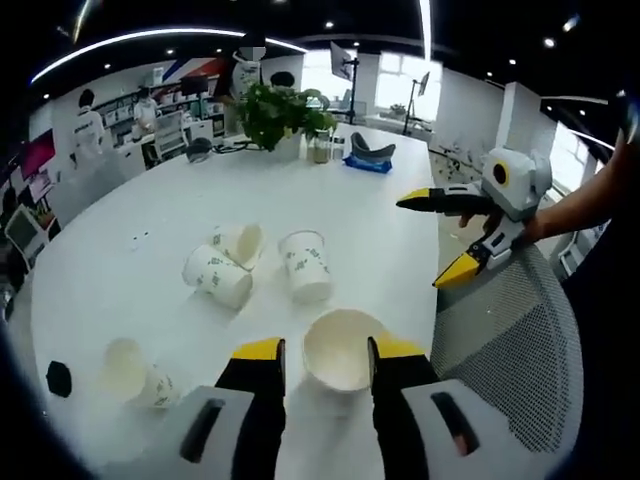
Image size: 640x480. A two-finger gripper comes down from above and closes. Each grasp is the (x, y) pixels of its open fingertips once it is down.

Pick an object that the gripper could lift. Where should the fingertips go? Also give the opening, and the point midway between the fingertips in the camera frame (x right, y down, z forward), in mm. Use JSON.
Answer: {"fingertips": [[185, 289], [240, 265]], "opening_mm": 90, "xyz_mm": [-154, 52, 259]}

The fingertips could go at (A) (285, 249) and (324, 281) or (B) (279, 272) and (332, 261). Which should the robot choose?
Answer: B

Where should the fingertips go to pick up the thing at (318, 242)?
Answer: [[277, 270], [334, 263]]

